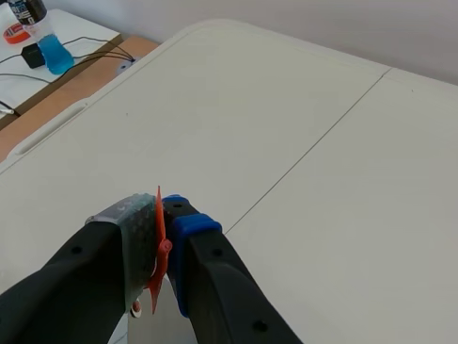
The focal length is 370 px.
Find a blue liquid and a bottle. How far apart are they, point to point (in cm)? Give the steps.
Blue liquid: pixel (59, 59), depth ≈ 91.8 cm
Bottle: pixel (28, 8), depth ≈ 80.0 cm
Gap in the image plane ≈ 7.5 cm
Depth gap = 91.8 - 80.0 = 11.8 cm
Straight-line distance = √(gap in the image plane² + depth gap²) = √(7.5² + 11.8²) = 14.0 cm
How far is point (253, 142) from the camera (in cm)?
36.0
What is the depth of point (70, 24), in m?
1.077
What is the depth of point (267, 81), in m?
0.407
